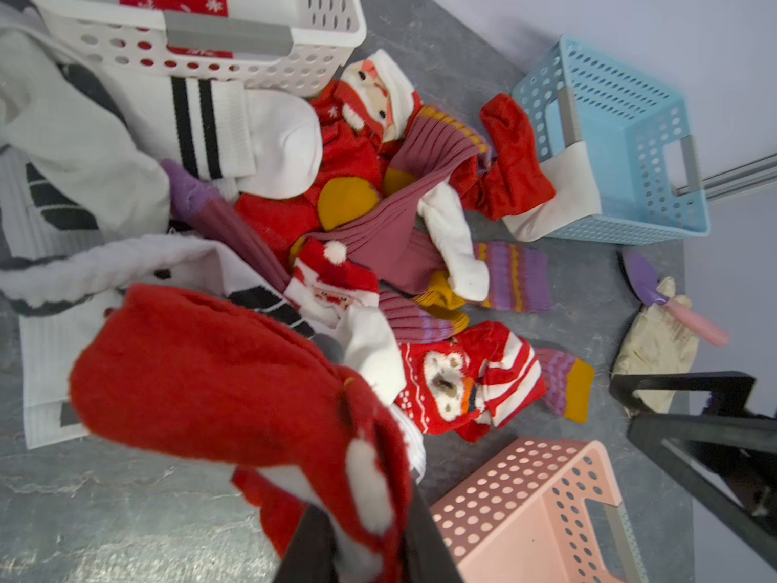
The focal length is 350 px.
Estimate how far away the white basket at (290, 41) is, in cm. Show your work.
True size ≈ 18.5 cm
Edge pixels: (72, 48), (354, 48)
Size in pixels = 354 - 72 = 282 px
Distance = focal length * true size / size in pixels = 350 * 18.5 / 282 = 23.0 cm
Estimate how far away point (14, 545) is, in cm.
20.7
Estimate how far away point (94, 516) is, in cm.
22.4
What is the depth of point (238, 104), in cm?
27.0
